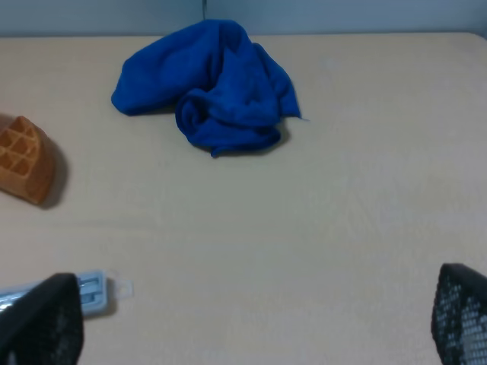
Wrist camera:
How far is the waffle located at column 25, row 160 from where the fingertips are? 40.5 centimetres
